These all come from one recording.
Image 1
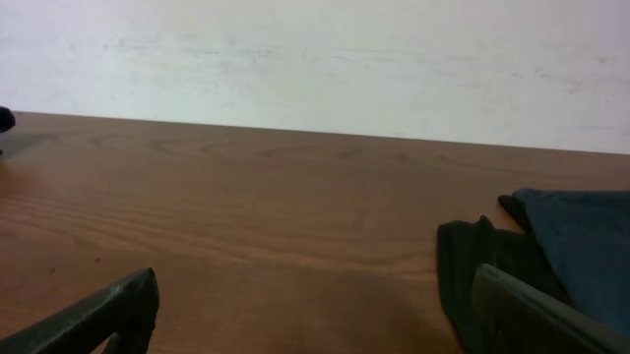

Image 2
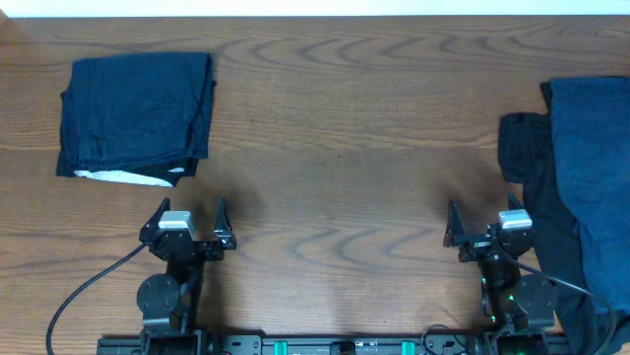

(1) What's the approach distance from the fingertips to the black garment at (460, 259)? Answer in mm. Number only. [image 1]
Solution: 193
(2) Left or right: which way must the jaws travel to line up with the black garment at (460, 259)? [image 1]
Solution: right
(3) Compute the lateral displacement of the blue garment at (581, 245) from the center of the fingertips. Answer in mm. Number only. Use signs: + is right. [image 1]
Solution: 283
